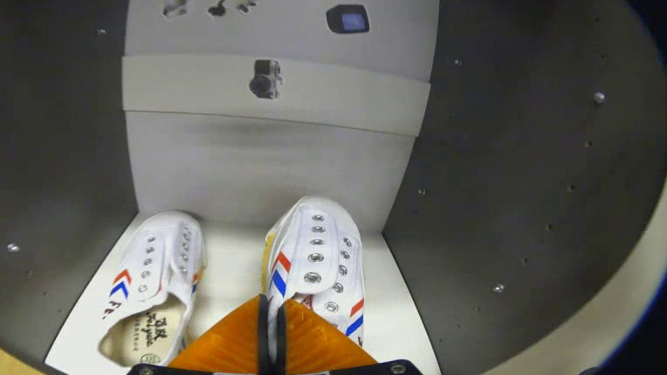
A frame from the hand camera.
> Report the depth value at the pale shelf at (230, 273).
Estimated at 29.6 cm.
> What is the true 3D distance from the pale shelf at (230, 273) to the spot at (257, 232)?
8.8 cm or so.
> Check: the shoe cabinet at (38, 142) nearer than 6 cm to camera?
no
> The spot at (257, 232) or the spot at (211, 27), farther from camera?
The spot at (257, 232), I'd say.
